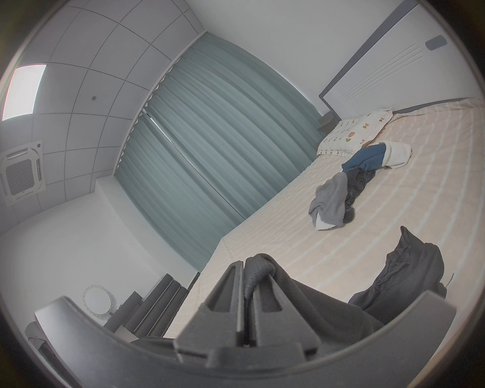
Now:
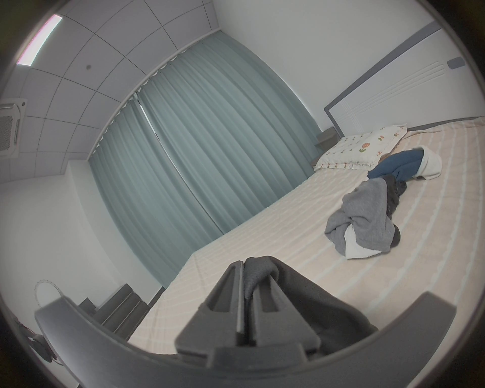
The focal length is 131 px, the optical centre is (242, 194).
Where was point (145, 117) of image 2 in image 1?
[159, 129]
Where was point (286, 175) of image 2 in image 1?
[293, 161]
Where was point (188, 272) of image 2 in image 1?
[219, 252]
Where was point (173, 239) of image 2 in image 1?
[202, 229]
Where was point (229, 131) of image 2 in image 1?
[237, 131]
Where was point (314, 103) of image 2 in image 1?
[309, 90]
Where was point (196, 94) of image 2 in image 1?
[200, 101]
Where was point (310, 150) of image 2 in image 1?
[313, 134]
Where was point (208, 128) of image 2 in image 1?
[217, 130]
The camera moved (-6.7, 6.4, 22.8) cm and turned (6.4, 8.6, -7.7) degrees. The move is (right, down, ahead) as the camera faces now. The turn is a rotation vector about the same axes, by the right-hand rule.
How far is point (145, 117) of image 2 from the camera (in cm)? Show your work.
In image 1: (159, 129)
Lens distortion: too large to triangulate
Estimated depth: about 140.5 cm
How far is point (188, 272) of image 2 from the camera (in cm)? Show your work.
In image 1: (219, 252)
Lens distortion: too large to triangulate
Estimated depth: about 86.7 cm
